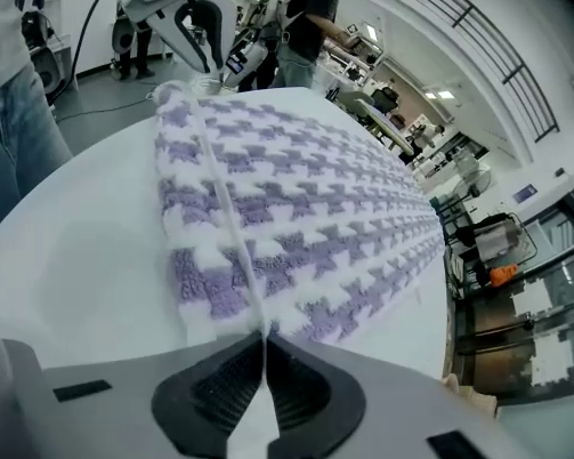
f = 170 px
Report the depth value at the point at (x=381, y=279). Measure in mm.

Measured from the camera, the point at (x=381, y=279) is 175 mm away.

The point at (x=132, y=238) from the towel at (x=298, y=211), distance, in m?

The Euclidean distance from the point at (x=132, y=238) to the towel at (x=298, y=211) measures 0.143 m.

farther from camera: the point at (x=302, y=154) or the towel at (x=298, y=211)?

Comparing the point at (x=302, y=154) with the towel at (x=298, y=211), the object at greater depth is the point at (x=302, y=154).

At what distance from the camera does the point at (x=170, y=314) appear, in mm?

From the lens, the point at (x=170, y=314) is about 93 mm away.

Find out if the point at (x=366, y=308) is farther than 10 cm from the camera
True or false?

True.

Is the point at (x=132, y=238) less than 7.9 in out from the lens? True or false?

True.

